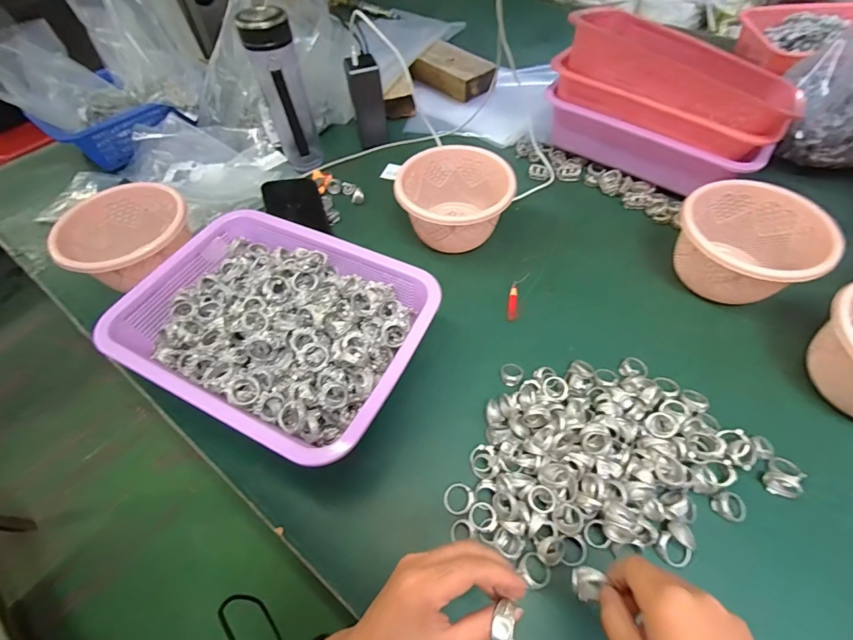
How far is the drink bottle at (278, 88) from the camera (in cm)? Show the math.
Opposite edges: (256, 6), (316, 167)
True size ≈ 25.2 cm
Apparent size = √((316 − 256)² + (167 − 6)²) = 172 px
Focal length ≈ 390 px
Distance = focal length × true size ÷ apparent size = 390 × 25.2 ÷ 172 = 57.1 cm
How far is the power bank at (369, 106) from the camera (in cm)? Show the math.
Opposite edges: (360, 54), (378, 146)
True size ≈ 15.7 cm
Apparent size = √((378 − 360)² + (146 − 54)²) = 94 px
Distance = focal length × true size ÷ apparent size = 390 × 15.7 ÷ 94 = 65.1 cm
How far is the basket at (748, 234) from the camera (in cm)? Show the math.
Opposite edges: (675, 242), (845, 242)
True size ≈ 19.9 cm
Apparent size = 845 − 675 = 170 px
Distance = focal length × true size ÷ apparent size = 390 × 19.9 ÷ 170 = 45.7 cm
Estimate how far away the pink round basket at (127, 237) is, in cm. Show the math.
Opposite edges: (67, 270), (169, 186)
True size ≈ 16.4 cm
Apparent size = √((169 − 67)² + (270 − 186)²) = 132 px
Distance = focal length × true size ÷ apparent size = 390 × 16.4 ÷ 132 = 48.5 cm
